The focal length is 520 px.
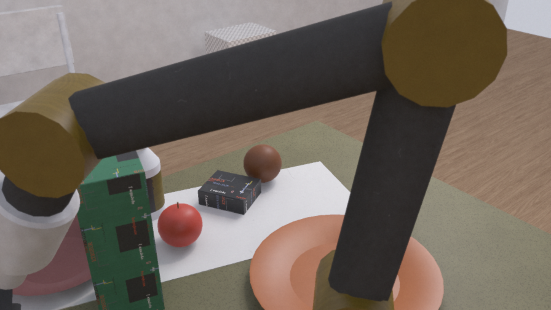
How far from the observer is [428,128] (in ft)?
1.121

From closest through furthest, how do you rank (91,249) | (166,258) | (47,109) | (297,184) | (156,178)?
(47,109) < (91,249) < (166,258) < (156,178) < (297,184)

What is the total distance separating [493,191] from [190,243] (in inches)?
83.26

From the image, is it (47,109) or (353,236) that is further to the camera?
(353,236)

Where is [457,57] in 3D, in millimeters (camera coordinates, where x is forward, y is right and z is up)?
(304, 107, 57)

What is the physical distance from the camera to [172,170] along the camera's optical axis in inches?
105.61

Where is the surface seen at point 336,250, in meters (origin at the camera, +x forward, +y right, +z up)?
(0.432, 0.050, -0.080)

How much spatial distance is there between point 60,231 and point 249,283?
1.025 feet

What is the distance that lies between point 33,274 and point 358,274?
49.5cm

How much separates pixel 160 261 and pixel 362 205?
1.405ft

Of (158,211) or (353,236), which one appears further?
(158,211)

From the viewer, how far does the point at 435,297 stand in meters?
0.647

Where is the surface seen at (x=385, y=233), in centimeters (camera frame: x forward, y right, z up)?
(38.5, 8.2, -5.8)

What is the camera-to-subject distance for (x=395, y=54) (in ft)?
1.010

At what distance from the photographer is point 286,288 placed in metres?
0.673

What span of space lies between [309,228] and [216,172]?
0.204 metres

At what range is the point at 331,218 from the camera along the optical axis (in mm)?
792

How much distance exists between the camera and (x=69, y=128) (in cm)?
35.9

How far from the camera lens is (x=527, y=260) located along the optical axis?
73.2cm

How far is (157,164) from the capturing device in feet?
2.576

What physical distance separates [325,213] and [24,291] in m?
0.439

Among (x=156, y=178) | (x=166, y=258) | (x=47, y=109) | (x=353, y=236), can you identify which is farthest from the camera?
(x=156, y=178)
